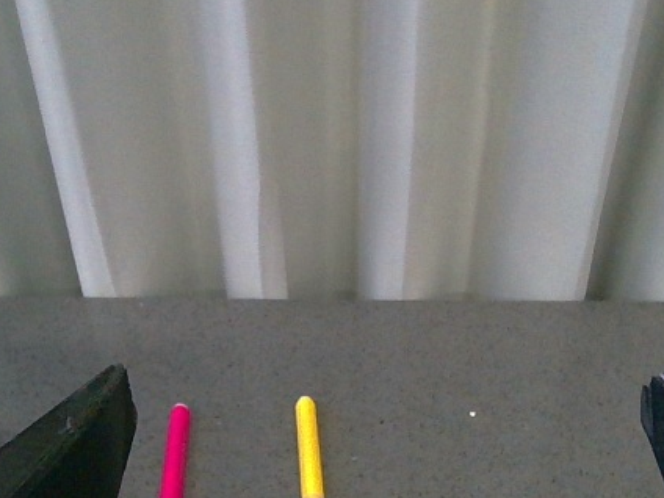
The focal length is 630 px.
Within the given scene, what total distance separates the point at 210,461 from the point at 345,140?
313 millimetres

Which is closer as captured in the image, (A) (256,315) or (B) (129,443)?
(B) (129,443)

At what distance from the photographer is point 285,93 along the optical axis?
21.91 inches

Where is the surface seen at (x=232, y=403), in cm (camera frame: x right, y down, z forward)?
(-8.2, 12.7, 51.4)

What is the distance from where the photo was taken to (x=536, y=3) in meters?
0.523

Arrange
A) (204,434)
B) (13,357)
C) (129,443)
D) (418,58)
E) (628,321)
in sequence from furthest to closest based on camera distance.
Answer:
(628,321) > (13,357) > (418,58) > (204,434) > (129,443)

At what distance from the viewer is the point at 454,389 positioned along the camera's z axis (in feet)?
1.734

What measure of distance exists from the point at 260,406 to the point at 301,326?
11.6 centimetres

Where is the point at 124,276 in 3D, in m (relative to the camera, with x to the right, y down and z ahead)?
(-0.216, 0.029, 0.649)

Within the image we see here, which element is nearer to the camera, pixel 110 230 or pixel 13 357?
pixel 13 357

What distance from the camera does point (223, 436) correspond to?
0.483 meters

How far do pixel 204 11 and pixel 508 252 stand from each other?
37.9 cm

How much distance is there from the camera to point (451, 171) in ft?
1.992

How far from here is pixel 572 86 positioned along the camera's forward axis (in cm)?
54.3

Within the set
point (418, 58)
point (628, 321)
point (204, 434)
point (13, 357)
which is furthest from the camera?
point (628, 321)

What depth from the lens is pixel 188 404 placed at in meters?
0.513

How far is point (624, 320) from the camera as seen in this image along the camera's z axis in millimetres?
616

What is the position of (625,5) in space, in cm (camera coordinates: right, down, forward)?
(23.4, -19.4, 49.4)

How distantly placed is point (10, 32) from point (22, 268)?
0.828 feet

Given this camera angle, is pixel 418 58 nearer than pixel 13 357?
Yes

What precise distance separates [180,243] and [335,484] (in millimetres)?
332

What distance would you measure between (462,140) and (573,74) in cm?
11.3

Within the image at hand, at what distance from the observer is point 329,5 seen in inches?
21.10
